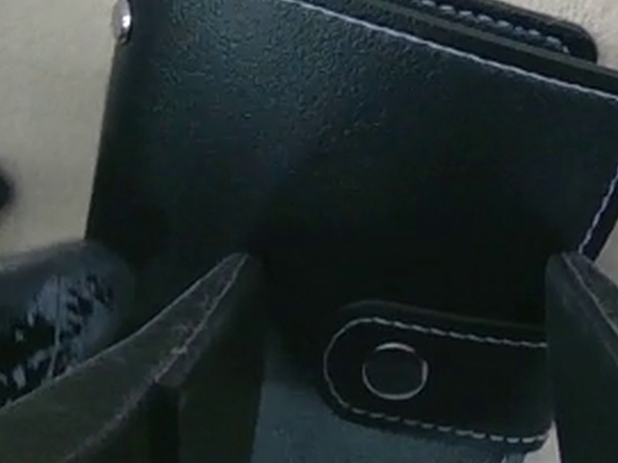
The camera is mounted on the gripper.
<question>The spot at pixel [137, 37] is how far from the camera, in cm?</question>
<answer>14.3 cm</answer>
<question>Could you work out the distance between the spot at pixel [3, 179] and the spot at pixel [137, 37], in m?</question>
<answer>0.052 m</answer>
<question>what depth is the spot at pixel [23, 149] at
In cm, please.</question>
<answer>18.0 cm</answer>
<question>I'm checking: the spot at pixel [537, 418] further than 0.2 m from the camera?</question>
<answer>No</answer>
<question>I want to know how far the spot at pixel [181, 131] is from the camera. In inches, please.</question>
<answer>5.7 in</answer>
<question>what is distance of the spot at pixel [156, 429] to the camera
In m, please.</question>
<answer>0.090 m</answer>
